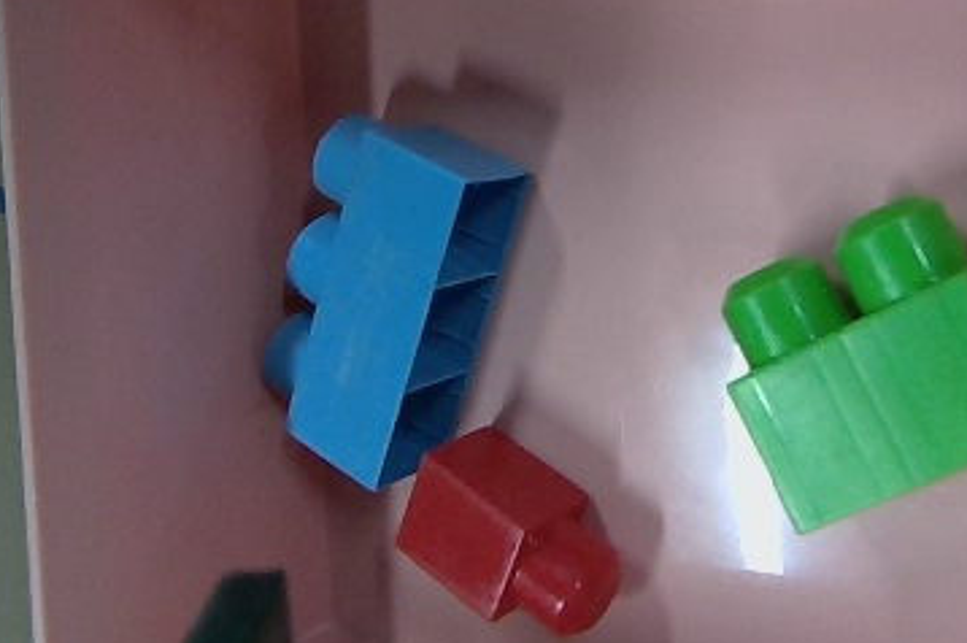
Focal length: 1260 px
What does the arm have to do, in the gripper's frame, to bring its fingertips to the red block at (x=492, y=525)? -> 0.034 meters left, 0.064 meters down, 0.169 meters forward
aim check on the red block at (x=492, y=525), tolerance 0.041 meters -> No
